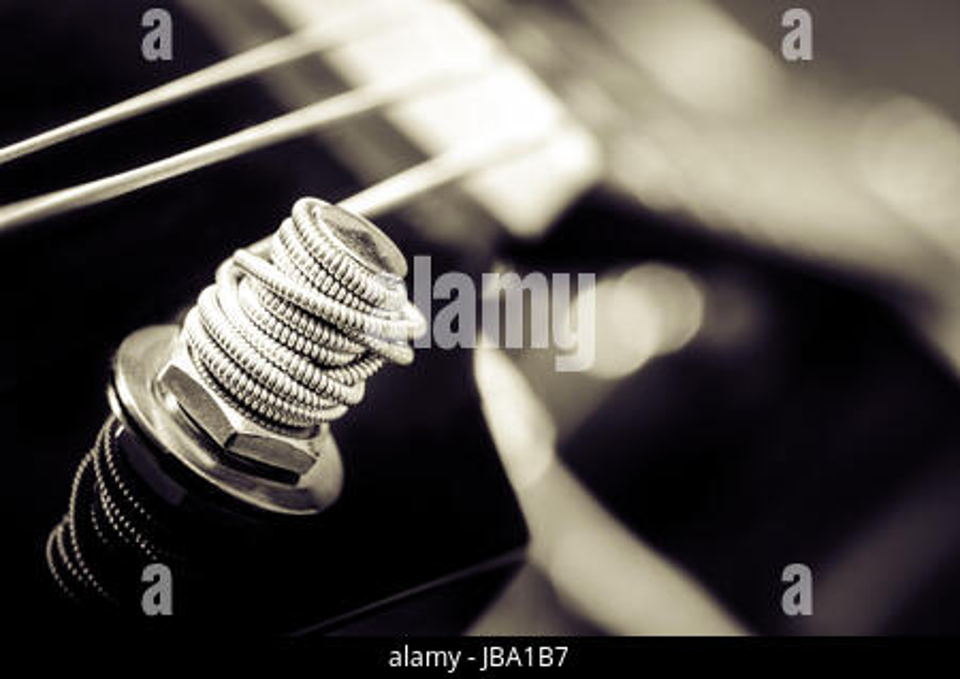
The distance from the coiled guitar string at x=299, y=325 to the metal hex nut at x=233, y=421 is 0.007 metres.
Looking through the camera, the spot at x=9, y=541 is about 0.099 metres away.
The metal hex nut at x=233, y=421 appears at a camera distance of 0.094 metres.
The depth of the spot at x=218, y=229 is 0.120 metres.
